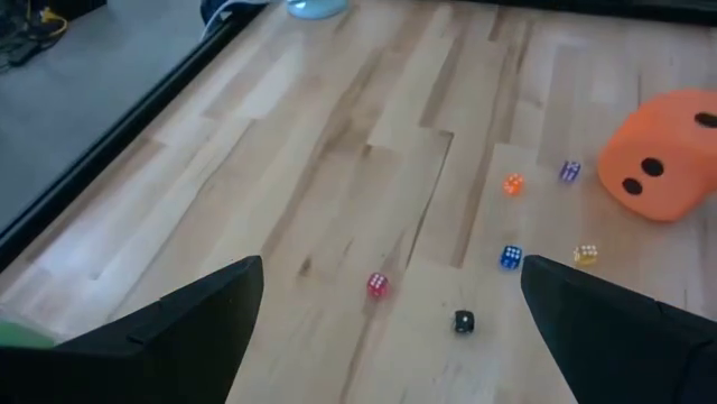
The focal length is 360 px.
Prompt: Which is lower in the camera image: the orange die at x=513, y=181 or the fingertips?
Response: In the camera image, the fingertips appear lower than the orange die at x=513, y=181.

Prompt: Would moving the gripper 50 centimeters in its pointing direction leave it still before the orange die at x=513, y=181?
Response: Nope.

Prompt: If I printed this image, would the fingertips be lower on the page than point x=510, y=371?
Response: Nope.

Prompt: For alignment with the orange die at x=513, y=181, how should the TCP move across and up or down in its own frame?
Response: To line the gripper up with the orange die at x=513, y=181 in its own frame, it should move 13.2 centimeters right and 4.0 centimeters down.

